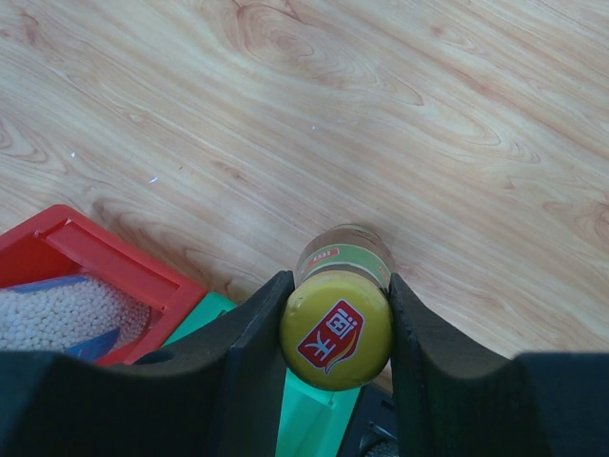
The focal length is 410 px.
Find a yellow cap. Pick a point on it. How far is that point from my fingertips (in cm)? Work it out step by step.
Where the fingertips would meet: pixel (338, 279), depth ≈ 14.9 cm
Yellow cap: pixel (337, 314), depth ≈ 11.1 cm
Ahead = object depth − fingertip depth = 11.1 − 14.9 = -3.8 cm
Right of the fingertips ≈ 0.1 cm
Down from the fingertips ≈ 0.5 cm
Straight-line distance = √(ahead² + right² + down²) = √((-3.8)² + 0.1² + 0.5²) = 3.8 cm
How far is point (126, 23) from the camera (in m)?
0.300
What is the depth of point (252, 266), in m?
0.303
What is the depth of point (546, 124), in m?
0.295
